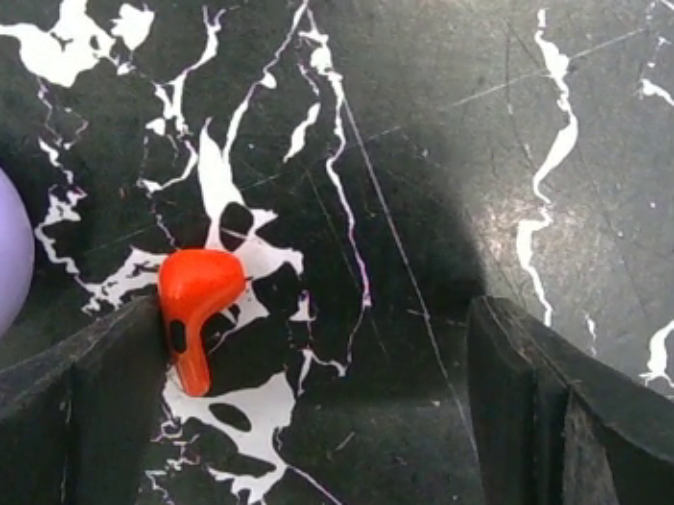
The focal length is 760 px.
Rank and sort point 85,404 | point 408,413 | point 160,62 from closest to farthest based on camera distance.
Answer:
point 85,404 < point 160,62 < point 408,413

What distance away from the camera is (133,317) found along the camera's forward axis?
0.128 metres

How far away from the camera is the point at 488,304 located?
0.137 meters

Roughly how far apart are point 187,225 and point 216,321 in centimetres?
2.1

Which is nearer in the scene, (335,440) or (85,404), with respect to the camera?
(85,404)

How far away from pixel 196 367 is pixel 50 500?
0.061 m

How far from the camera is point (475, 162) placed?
14.6 cm

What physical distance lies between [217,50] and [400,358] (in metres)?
0.073

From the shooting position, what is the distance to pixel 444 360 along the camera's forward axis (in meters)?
0.161

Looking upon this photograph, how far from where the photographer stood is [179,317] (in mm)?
142

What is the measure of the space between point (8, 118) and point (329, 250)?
6.5cm

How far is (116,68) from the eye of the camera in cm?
13.7

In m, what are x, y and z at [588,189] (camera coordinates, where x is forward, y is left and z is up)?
(0.149, -0.050, 0.013)

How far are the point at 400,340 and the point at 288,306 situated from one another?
0.081 ft

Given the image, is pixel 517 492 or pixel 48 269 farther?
pixel 48 269

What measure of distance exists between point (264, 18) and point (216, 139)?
2.4 centimetres

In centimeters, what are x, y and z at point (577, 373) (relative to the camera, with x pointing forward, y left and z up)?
(10.0, -3.2, -1.6)

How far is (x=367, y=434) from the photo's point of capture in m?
0.167

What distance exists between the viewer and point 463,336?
0.160 metres

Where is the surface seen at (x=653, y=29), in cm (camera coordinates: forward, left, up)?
(13.9, -6.0, 4.2)

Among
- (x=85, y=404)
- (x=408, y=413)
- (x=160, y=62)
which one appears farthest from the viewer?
(x=408, y=413)

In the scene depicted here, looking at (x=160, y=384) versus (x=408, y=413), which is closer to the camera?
(x=160, y=384)

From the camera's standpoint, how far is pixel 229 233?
14.9 cm
